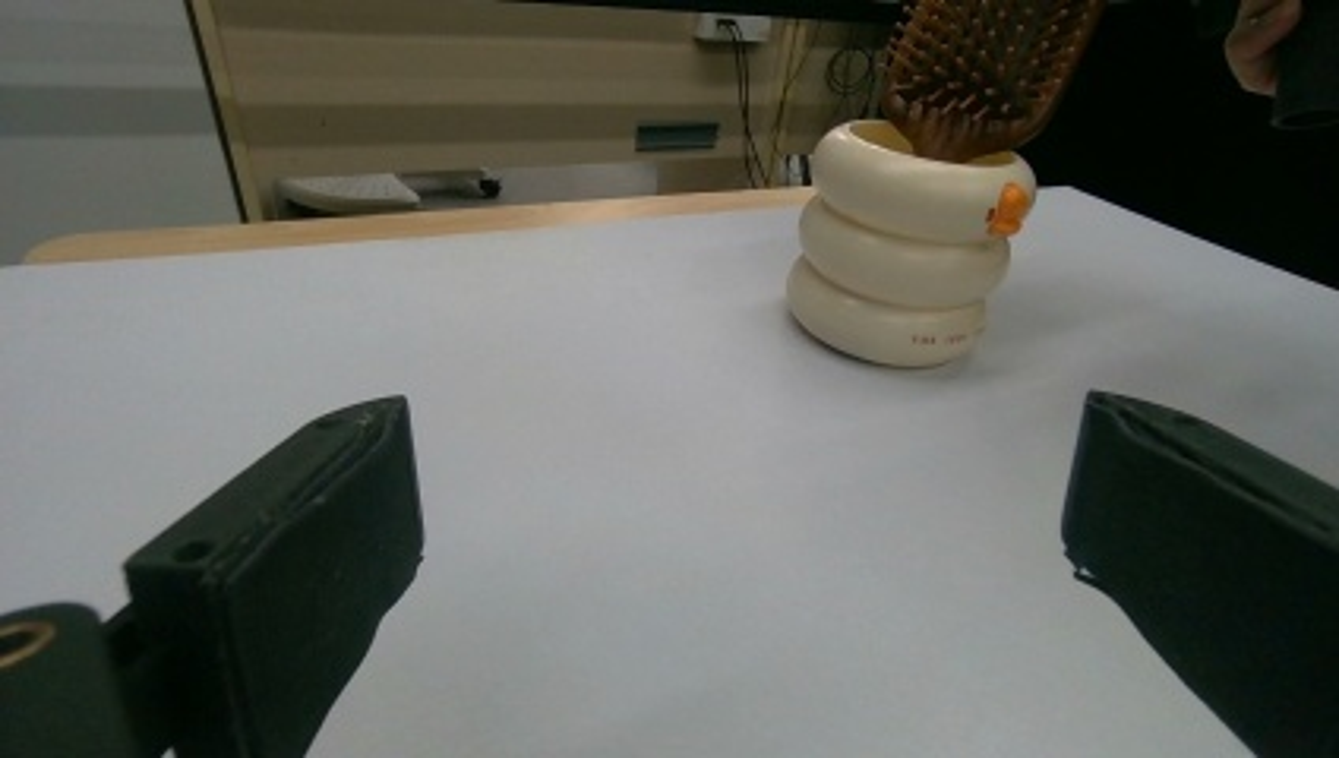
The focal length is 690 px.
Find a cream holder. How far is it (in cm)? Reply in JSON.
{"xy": [907, 222], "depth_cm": 29.2}
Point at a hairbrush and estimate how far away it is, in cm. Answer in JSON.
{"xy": [983, 55], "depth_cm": 30.3}
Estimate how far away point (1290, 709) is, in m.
0.063
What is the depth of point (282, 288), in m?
0.338
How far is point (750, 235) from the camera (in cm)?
46.8
